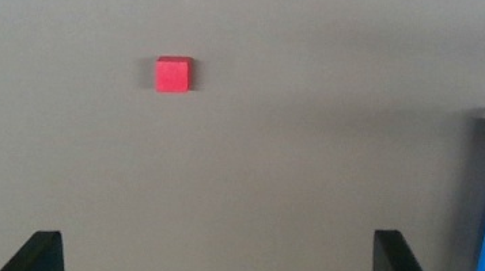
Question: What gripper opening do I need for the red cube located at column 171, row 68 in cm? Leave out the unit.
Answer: 3.8

